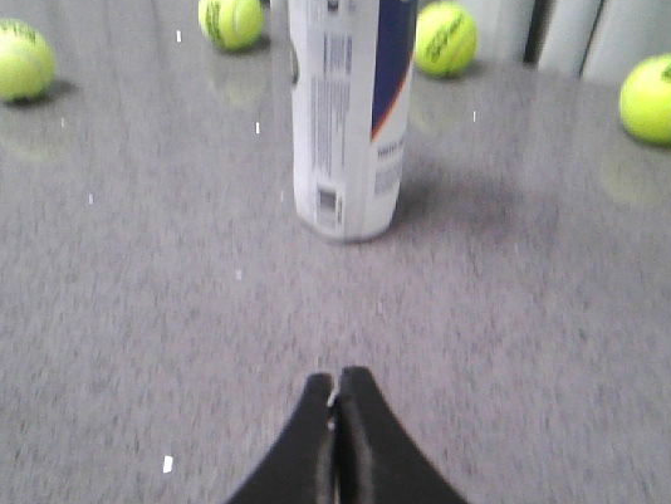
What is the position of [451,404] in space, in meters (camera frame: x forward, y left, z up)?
(0.318, -0.060, -0.078)

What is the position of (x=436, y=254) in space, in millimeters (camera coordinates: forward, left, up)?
(412, -67, -2)

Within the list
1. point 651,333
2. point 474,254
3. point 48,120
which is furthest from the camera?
point 48,120

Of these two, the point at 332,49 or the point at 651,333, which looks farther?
the point at 651,333

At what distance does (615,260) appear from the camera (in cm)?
40.9

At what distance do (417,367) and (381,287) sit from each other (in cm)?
6.6

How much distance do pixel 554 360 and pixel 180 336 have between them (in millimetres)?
210

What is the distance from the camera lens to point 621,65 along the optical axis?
0.610 m

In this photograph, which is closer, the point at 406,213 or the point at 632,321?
the point at 632,321

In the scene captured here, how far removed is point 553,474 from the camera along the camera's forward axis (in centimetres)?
28.8

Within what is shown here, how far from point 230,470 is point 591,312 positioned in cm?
22.7

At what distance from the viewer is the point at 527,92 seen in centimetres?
60.2

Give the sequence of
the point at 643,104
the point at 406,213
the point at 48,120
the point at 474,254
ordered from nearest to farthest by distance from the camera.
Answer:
the point at 474,254
the point at 406,213
the point at 643,104
the point at 48,120

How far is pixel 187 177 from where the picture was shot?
18.99 inches

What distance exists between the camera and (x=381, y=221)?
420 mm

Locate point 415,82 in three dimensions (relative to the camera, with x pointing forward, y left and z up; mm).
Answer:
(621, -80, 170)

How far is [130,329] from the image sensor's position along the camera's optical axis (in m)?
0.358

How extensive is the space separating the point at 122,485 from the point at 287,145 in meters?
0.315

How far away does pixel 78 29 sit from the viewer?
28.38 inches

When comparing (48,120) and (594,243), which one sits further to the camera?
(48,120)

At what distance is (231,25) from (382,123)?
0.355m

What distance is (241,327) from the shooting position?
35.9 cm

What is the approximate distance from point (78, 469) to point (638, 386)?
0.283 m
